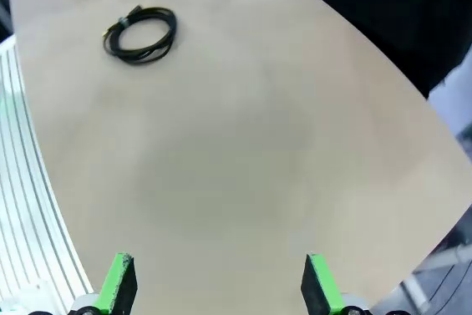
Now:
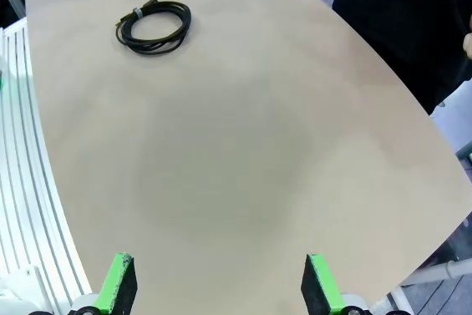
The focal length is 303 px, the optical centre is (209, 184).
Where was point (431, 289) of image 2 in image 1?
[442, 274]
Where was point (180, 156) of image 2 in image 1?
[176, 163]
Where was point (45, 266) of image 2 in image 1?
[54, 280]
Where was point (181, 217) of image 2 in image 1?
[181, 224]
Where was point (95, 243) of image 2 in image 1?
[99, 255]
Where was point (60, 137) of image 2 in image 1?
[57, 152]
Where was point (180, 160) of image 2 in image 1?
[176, 166]
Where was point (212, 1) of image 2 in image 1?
[198, 3]
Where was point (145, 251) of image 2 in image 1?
[148, 259]
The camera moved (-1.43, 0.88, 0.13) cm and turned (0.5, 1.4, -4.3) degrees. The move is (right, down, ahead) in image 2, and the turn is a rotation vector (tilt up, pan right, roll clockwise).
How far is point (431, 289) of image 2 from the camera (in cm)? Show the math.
In image 1: (442, 274)
Lens distortion: too large to triangulate
Depth ~ 108.2 cm
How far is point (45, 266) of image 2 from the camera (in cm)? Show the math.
In image 1: (54, 280)
Lens distortion: too large to triangulate
Depth ~ 50.6 cm
